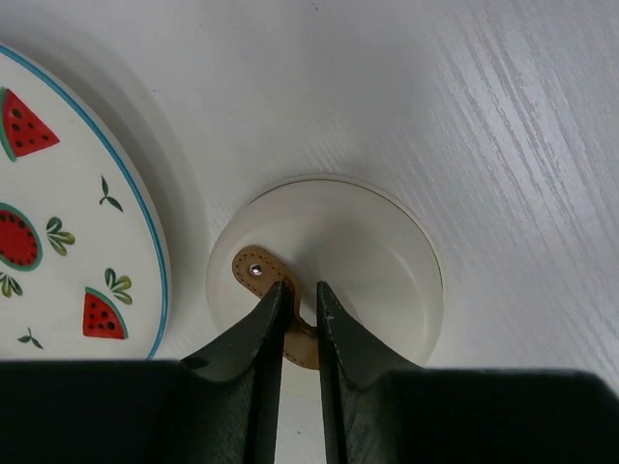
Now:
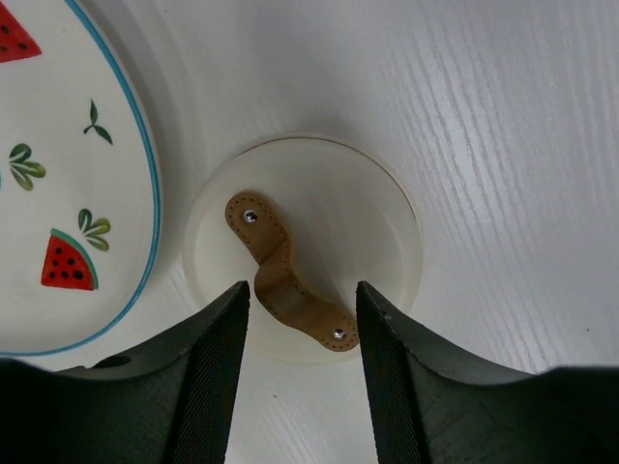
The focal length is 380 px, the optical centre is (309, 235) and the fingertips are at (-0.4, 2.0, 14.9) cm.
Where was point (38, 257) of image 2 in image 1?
[78, 311]
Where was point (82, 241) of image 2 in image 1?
[111, 296]
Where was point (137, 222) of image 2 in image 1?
[152, 278]
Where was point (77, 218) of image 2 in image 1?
[104, 277]
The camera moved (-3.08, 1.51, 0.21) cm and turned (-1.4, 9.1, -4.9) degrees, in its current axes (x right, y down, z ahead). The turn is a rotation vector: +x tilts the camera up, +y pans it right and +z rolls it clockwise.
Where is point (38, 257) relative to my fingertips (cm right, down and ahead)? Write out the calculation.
Same point in image 1: (78, 311)
Lens distortion: small
With the camera's turn undone = (78, 311) rotated by (1.4, -9.1, 4.9) degrees = (-19, 285)
Parallax in x = -19 - 38 = -57 px
Pixels from centre = -19 - 309 = -328 px
Depth = (focal length × move right - pixels from centre × move ahead) / parallax = (380 × (-3.08) - (-328) × 0.21) / (-57) = (-1170.4 - (-68.88)) / (-57) = -1101.52 / (-57) = 19.3 cm
Right of the camera ≈ -14.0 cm
Down from the camera ≈ 1.1 cm
Offset = (right, down, depth) - fingertips = (-14.0, 1.1, 19.3) - (-0.4, 2.0, 14.9) = (-13.6, -0.9, 4.4) cm
If I closed now, would that point be between the fingertips? no
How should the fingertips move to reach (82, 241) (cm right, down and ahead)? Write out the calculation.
Same point in image 1: (111, 296)
Lens distortion: small
With the camera's turn undone = (111, 296) rotated by (1.4, -9.1, 4.9) degrees = (23, 271)
Parallax in x = 23 - 82 = -59 px
Pixels from centre = 23 - 309 = -286 px
Depth = (focal length × move right - pixels from centre × move ahead) / parallax = (380 × (-3.08) - (-286) × 0.21) / (-59) = (-1170.4 - (-60.06)) / (-59) = -1110.34 / (-59) = 18.8 cm
Right of the camera ≈ -11.4 cm
Down from the camera ≈ 0.3 cm
Offset = (right, down, depth) - fingertips = (-11.4, 0.3, 18.8) - (-0.4, 2.0, 14.9) = (-11.0, -1.7, 3.9) cm
If I closed now, would that point be between the fingertips? no
